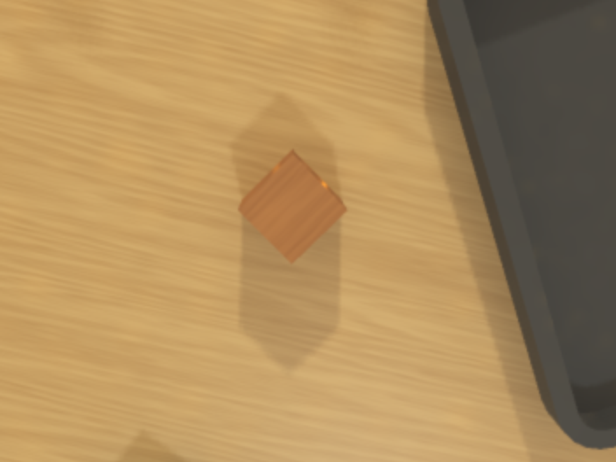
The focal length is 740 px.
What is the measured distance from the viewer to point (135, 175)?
271 millimetres

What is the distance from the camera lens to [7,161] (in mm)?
269

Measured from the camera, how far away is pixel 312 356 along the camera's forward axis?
28.5 centimetres

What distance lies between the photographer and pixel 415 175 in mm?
274

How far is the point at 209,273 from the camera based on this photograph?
0.278 m

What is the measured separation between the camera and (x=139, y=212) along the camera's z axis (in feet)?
0.897

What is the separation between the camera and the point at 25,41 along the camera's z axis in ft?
0.859
